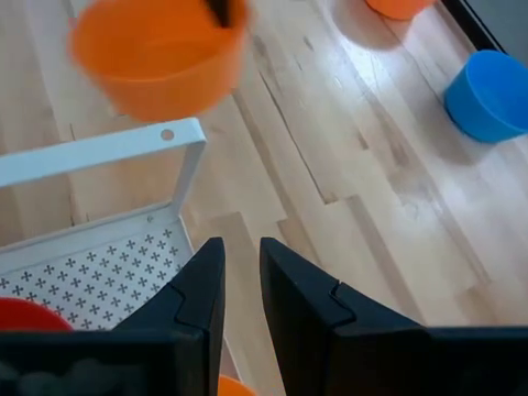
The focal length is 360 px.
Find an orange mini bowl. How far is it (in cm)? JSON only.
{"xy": [155, 51], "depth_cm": 27.5}
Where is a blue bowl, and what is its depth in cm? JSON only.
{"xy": [497, 99], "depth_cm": 46.2}
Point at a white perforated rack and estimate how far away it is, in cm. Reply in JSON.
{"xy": [89, 270], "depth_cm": 27.8}
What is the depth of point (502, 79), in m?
0.456
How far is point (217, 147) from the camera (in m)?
0.352
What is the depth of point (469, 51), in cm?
51.1
